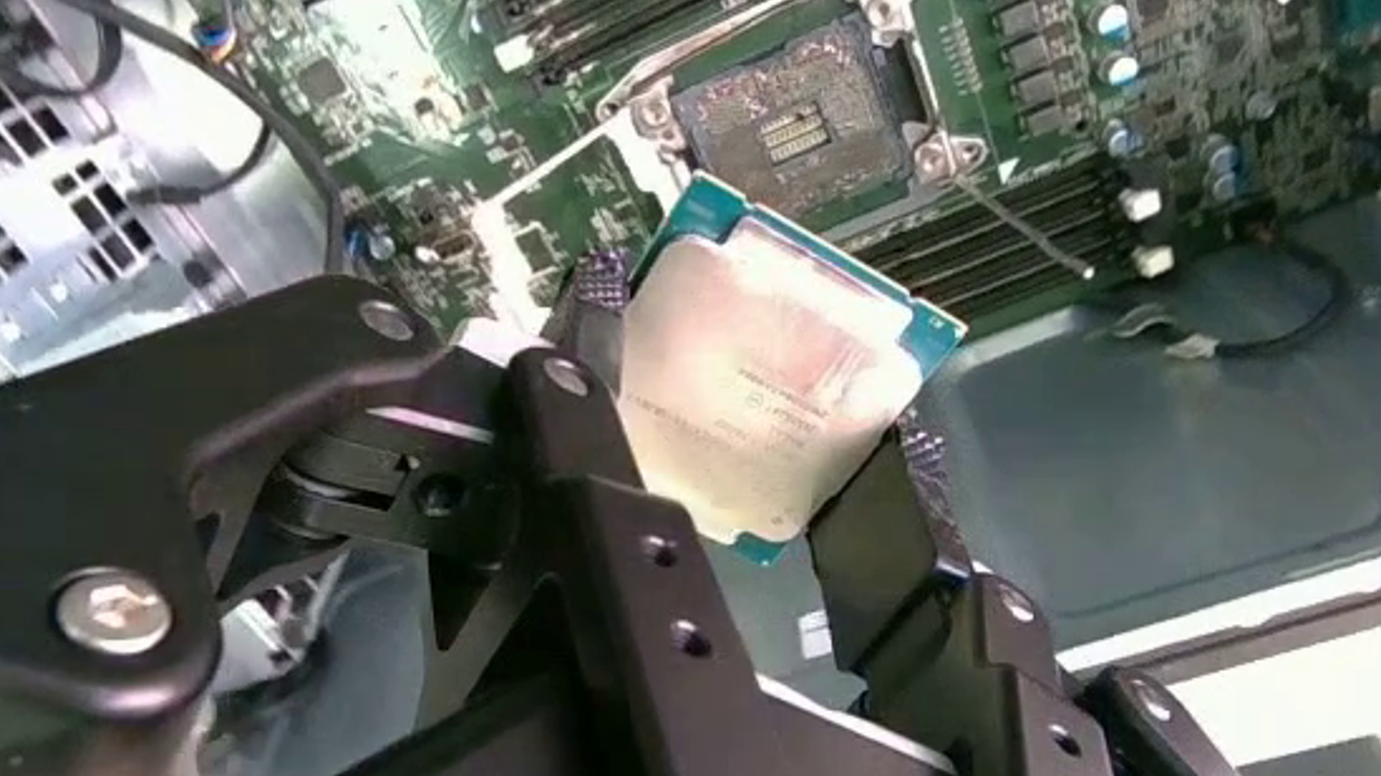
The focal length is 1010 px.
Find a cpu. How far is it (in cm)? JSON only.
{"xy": [785, 369], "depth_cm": 14.2}
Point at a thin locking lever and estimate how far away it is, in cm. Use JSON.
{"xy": [1026, 233], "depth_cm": 31.4}
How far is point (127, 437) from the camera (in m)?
0.073
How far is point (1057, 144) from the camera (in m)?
0.300
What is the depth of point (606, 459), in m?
0.100
